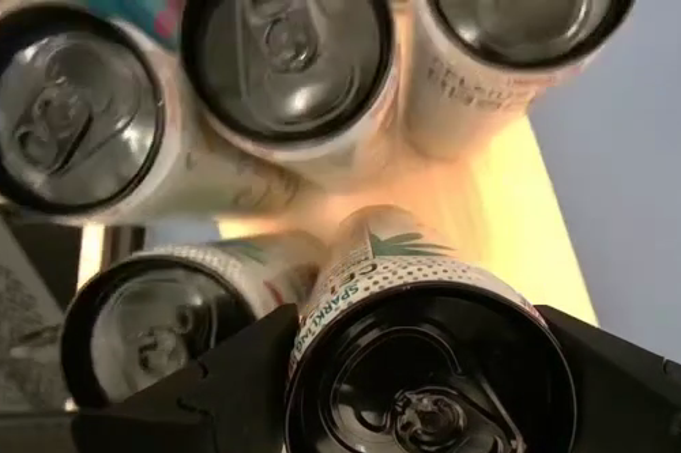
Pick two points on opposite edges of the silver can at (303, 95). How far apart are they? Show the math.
Actual size ≈ 5.4 cm
Edges: (198, 95), (395, 95)
Size in pixels = 395 − 198 = 197 px
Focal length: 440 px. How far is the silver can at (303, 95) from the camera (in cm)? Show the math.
Depth = focal length × actual size ÷ size in pixels = 440 × 5.4 ÷ 197 = 12.1 cm
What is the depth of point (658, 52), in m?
0.30
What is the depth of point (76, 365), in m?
0.11
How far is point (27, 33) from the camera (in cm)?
11.4
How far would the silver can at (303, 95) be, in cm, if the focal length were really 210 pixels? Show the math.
Depth = focal length × actual size ÷ size in pixels = 210 × 5.4 ÷ 197 = 5.8 cm
